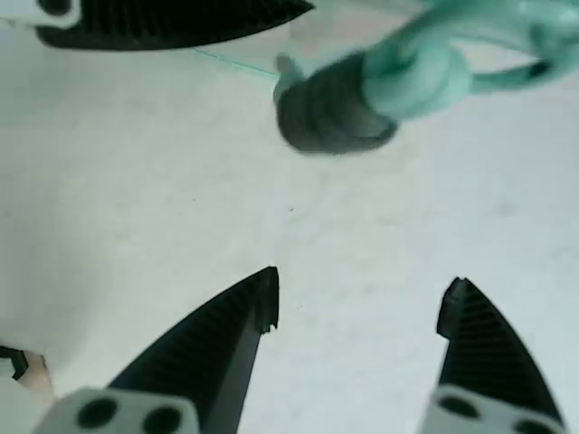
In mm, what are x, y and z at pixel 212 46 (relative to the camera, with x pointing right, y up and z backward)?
(-51, 100, -240)

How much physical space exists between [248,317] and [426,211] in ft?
0.748

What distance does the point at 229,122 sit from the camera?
0.251m

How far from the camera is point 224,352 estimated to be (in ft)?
0.312

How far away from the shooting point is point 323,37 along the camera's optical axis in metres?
0.260

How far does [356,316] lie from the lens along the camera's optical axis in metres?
0.305

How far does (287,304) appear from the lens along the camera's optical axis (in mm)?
285

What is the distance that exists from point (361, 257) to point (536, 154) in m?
0.168

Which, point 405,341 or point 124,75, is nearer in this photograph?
point 124,75

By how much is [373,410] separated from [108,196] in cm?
25.2

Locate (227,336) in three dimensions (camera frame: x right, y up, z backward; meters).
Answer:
(-0.018, -0.030, -0.101)

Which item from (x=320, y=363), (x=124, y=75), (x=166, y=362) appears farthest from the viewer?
(x=320, y=363)

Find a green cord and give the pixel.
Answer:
(425,62)

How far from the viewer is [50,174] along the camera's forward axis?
0.225m

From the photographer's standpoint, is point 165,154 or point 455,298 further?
point 165,154

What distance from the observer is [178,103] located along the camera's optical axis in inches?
9.45

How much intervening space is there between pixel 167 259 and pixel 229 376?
17.5cm

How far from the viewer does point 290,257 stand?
28.0cm
